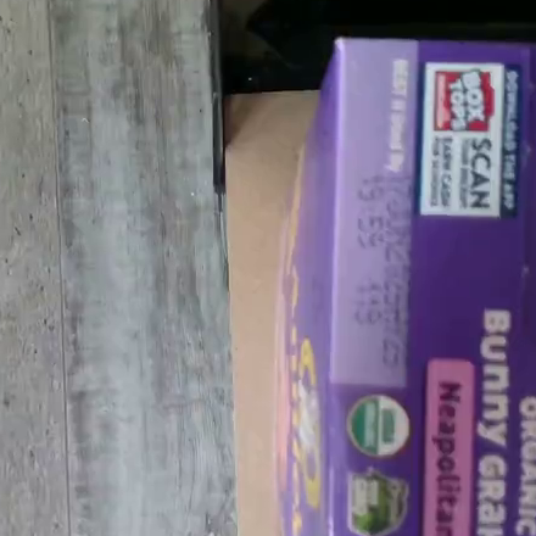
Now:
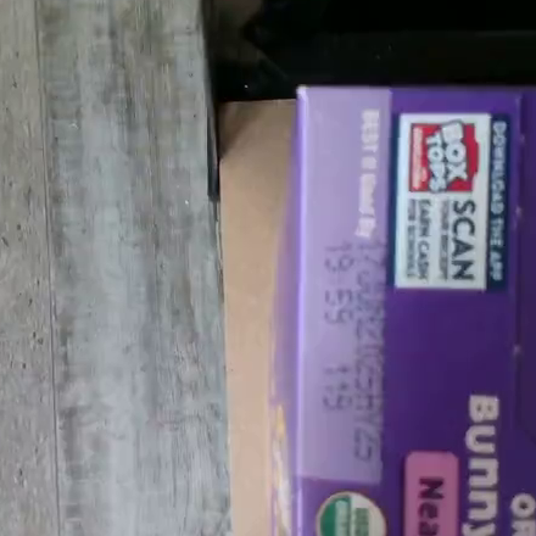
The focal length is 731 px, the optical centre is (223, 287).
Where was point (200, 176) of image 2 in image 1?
[206, 167]
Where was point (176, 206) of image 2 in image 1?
[182, 197]
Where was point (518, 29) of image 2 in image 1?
[507, 21]
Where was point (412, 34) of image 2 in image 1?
[407, 25]
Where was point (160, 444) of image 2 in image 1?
[166, 426]
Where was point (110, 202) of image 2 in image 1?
[118, 194]
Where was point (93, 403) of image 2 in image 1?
[101, 387]
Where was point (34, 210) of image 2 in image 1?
[46, 200]
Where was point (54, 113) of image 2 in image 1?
[65, 108]
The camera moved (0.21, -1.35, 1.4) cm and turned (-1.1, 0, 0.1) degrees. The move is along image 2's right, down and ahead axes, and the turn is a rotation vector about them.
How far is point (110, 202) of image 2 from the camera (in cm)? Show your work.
Same point in image 1: (118, 194)
Lens distortion: small
Corrected for the turn = (118, 194) rotated by (1.1, 0, -0.1) degrees = (118, 180)
Disparity in y = 180 - 202 = -22 px
Pixels from centre = 180 - 287 = -107 px
Depth = (focal length * move down - pixels from centre * move ahead) / disparity = (731 * (-1.35) - (-107) * 1.4) / (-22) = (-986.85 - (-149.8)) / (-22) = -837.05 / (-22) = 38.0 cm
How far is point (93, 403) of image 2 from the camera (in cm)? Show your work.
Same point in image 1: (101, 387)
Lens distortion: small
Corrected for the turn = (101, 387) rotated by (1.1, 0, -0.1) degrees = (101, 373)
Disparity in y = 373 - 403 = -30 px
Pixels from centre = 373 - 287 = 86 px
Depth = (focal length * move down - pixels from centre * move ahead) / disparity = (731 * (-1.35) - 86 * 1.4) / (-30) = (-986.85 - 120.4) / (-30) = -1107.25 / (-30) = 36.9 cm
